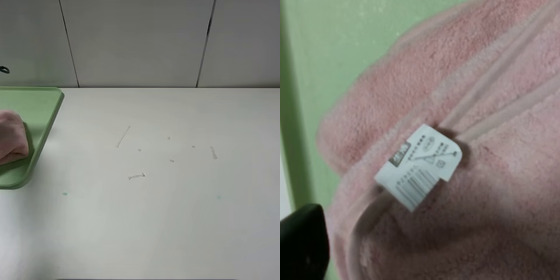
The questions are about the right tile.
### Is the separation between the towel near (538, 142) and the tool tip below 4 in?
Yes.

